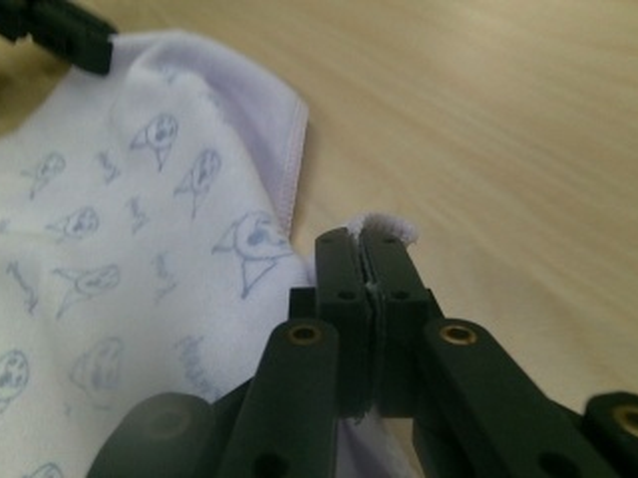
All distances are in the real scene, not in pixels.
What's the as-the-crow-flies distance from the spot at pixel [501, 236] to the spot at pixel [499, 281]?
=> 1.8 cm
Which of the two, the spot at pixel [575, 401] or the spot at pixel [200, 269], is further from the camera?
Options: the spot at pixel [575, 401] | the spot at pixel [200, 269]
=> the spot at pixel [200, 269]
Can you tell me whether the spot at pixel [94, 263] or the spot at pixel [499, 281] is closer to the camera?
Options: the spot at pixel [94, 263] | the spot at pixel [499, 281]
=> the spot at pixel [499, 281]
What's the distance between the spot at pixel [94, 263] and the spot at pixel [575, 401]?
Options: 18.4 cm | 6.5 cm | 9.2 cm | 13.0 cm
=> 18.4 cm
How far away does the spot at pixel [128, 319] sit from the point where this was shot?
Options: 16.5 cm | 11.4 cm
=> 16.5 cm
